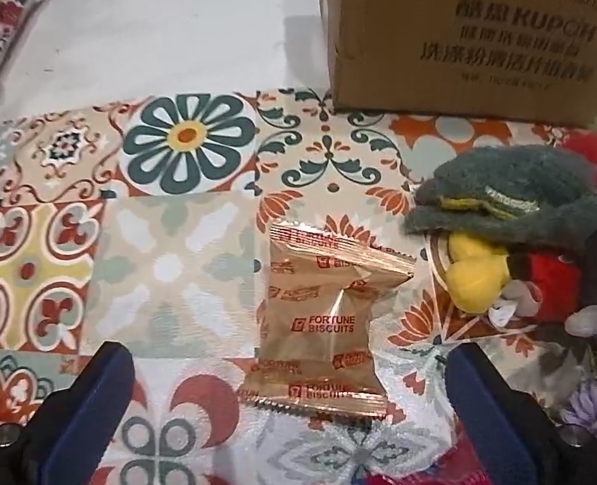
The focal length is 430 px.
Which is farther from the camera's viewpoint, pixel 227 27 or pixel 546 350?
pixel 227 27

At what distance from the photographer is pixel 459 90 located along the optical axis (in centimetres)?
26.6

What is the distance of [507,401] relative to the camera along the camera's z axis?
85mm

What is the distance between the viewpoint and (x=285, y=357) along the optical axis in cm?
17.9

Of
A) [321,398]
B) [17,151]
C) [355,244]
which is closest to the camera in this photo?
[321,398]

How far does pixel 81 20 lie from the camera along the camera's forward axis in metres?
0.378

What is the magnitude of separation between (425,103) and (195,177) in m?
0.161

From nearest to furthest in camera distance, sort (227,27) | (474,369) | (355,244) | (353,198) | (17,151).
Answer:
(474,369)
(355,244)
(353,198)
(17,151)
(227,27)

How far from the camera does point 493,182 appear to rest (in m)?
0.202

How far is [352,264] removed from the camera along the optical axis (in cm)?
18.9

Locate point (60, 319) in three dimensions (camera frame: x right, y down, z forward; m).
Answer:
(-0.130, 0.043, 0.210)

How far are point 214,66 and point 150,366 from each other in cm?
23.5

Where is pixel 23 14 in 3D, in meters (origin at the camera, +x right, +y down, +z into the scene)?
(-0.311, -0.257, 0.367)

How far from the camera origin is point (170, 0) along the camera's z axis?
0.388m

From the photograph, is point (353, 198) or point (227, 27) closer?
point (353, 198)

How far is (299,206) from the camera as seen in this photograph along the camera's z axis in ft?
0.816

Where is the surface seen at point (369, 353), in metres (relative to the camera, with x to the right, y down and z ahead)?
(0.031, 0.049, 0.187)

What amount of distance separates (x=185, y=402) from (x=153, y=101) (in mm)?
217

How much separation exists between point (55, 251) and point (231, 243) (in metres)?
0.110

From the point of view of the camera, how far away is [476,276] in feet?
0.597

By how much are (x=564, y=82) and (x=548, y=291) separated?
6.66 inches

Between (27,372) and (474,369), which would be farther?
(27,372)

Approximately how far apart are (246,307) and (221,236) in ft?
0.148
